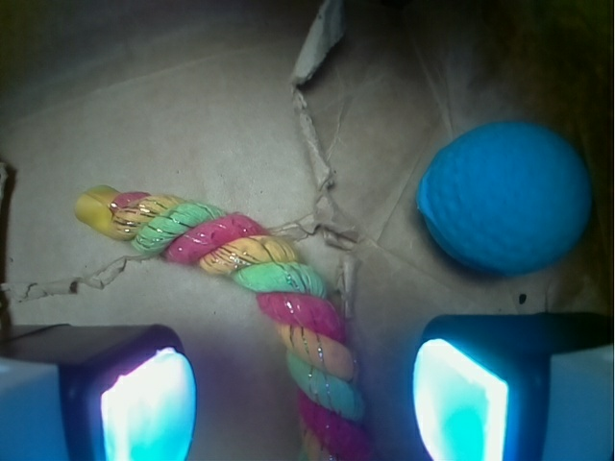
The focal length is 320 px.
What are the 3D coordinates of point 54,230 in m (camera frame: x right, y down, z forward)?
(-0.074, -0.002, 0.094)

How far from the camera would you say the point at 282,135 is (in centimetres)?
9.9

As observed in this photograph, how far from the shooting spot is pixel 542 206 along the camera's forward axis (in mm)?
68

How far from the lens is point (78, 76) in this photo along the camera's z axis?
0.328ft

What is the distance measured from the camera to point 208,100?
0.10m

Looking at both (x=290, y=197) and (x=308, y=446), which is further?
(x=290, y=197)

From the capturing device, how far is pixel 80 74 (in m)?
0.10

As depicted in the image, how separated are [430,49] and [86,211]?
0.11 m

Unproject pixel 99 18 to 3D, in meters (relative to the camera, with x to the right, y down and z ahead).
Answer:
(-0.064, -0.072, 0.097)

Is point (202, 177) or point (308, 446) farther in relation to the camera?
point (202, 177)

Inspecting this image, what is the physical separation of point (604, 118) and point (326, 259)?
0.264 feet

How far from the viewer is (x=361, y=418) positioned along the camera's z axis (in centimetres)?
7.7

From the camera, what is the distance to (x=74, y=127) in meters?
0.10

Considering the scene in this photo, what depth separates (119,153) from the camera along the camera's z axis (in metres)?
0.10

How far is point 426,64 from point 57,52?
0.12 metres

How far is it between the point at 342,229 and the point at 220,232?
0.04m

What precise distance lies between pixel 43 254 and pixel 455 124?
5.33 inches

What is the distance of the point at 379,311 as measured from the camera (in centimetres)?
9.3

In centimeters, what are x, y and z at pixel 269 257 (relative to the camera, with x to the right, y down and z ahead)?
(-0.6, 0.6, 7.9)

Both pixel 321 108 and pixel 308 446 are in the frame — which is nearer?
pixel 308 446
